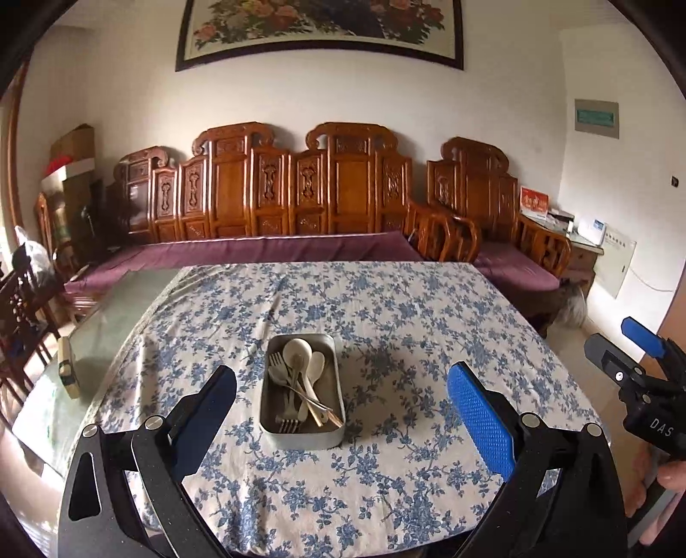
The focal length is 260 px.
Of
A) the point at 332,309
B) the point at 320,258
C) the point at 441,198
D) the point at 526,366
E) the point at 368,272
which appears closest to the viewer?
the point at 526,366

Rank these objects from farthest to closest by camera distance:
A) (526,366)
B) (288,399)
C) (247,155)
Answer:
(247,155) → (526,366) → (288,399)

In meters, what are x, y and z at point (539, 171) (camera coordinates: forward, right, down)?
(1.413, 1.474, -0.904)

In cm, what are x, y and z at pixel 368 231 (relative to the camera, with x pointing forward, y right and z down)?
(149.0, 15.0, -34.9)

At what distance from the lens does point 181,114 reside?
1143 millimetres

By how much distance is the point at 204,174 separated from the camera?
1308 millimetres

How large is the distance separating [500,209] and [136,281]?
6.623 feet

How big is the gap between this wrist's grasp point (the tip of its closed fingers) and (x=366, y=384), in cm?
35.3

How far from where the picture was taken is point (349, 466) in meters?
0.319

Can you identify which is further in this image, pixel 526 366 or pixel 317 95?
pixel 317 95

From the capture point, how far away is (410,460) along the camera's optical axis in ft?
1.065

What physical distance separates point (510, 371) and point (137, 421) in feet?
2.423

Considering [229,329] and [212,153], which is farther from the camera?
[212,153]

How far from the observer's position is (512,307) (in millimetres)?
678

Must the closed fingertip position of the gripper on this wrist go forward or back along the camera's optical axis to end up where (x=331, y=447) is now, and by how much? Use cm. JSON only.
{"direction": "forward", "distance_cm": 21.2}

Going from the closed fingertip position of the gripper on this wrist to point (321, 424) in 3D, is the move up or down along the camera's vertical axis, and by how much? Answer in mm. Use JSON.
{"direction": "down", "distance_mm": 162}

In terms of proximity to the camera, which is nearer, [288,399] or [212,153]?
[288,399]

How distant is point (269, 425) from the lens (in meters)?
0.359

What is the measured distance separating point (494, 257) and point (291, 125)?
1.354m

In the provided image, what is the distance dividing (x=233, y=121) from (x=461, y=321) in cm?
156.9

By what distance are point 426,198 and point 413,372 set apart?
129.8cm

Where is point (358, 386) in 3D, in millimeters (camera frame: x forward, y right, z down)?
(453, 28, 169)

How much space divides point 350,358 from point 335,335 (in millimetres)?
75

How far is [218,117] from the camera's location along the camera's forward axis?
1201 mm

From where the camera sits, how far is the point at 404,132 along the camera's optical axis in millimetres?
1339

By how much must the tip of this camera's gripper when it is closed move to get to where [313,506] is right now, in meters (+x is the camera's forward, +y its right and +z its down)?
(0.132, -0.039, 0.248)

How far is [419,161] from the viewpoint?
1422 mm
